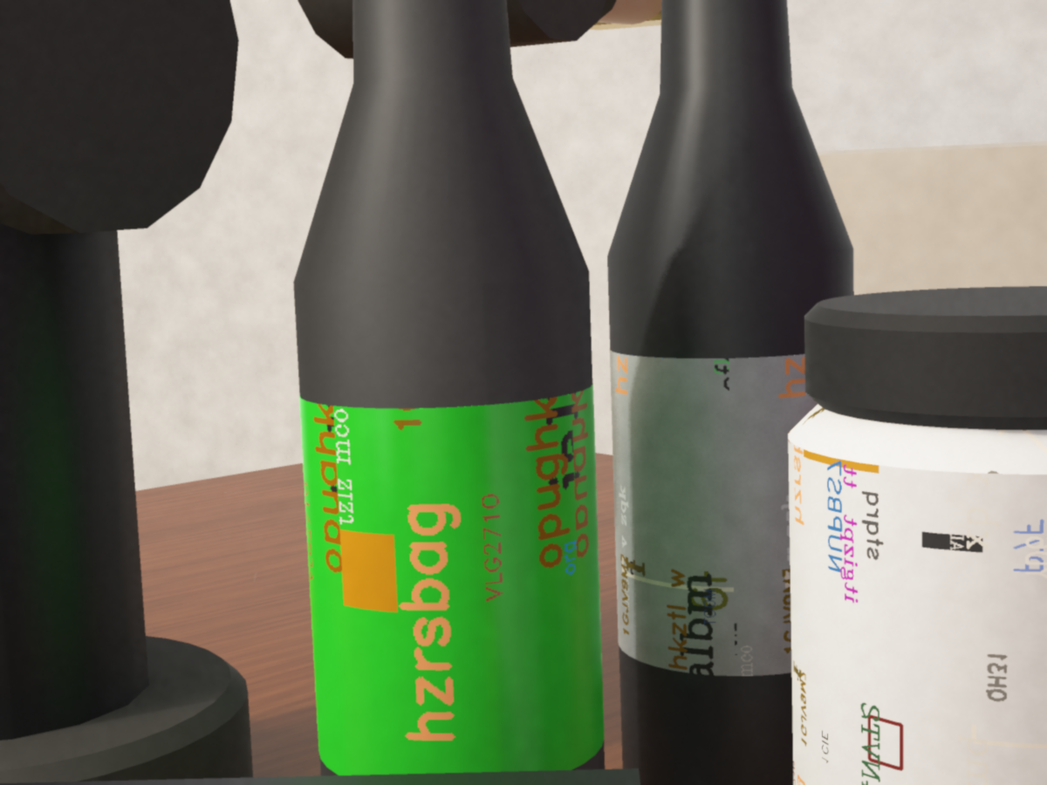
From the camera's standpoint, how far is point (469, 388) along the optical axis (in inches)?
11.39

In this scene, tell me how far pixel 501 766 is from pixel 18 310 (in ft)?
0.49

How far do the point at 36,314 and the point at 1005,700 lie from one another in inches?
9.17

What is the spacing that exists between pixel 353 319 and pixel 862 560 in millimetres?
117

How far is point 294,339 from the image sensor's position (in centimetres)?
271.8

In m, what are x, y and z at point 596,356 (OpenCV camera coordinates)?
(0.119, -0.059, 2.532)

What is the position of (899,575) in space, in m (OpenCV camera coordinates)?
(0.051, 0.025, 0.209)

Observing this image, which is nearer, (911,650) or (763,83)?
(911,650)

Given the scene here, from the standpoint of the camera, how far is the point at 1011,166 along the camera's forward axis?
1.93 meters

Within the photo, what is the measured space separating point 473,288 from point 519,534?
4.8 centimetres

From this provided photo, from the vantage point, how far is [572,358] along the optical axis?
11.91 inches

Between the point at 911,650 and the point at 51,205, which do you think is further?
the point at 51,205

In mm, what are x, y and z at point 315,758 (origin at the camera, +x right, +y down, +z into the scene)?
(-58, 102, 433)

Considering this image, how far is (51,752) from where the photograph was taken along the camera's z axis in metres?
0.34

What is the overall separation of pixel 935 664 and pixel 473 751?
0.12 metres

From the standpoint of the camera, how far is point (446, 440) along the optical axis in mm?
290

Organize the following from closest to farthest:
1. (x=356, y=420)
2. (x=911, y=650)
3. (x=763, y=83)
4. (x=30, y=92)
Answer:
(x=911, y=650) → (x=356, y=420) → (x=30, y=92) → (x=763, y=83)

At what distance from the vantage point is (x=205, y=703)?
1.228 ft

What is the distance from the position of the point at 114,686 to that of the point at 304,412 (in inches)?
4.18

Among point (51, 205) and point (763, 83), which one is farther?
point (763, 83)

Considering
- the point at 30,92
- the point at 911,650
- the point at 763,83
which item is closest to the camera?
the point at 911,650

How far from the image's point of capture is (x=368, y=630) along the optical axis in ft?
0.98

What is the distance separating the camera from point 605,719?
456mm
